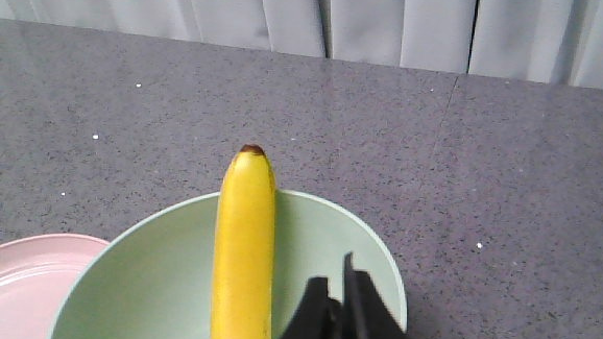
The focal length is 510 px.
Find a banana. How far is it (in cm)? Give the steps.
Pixel: (246, 203)
Endpoints: (213, 276), (271, 278)
Size in pixels = sqrt((271 - 213)**2 + (278 - 276)**2) = 58 px
Actual size ~ 3.7 cm
Depth = focal length * actual size / size in pixels = 510 * 3.7 / 58 = 32.5 cm
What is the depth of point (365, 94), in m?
0.655
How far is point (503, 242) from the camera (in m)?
0.449
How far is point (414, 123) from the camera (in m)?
0.598
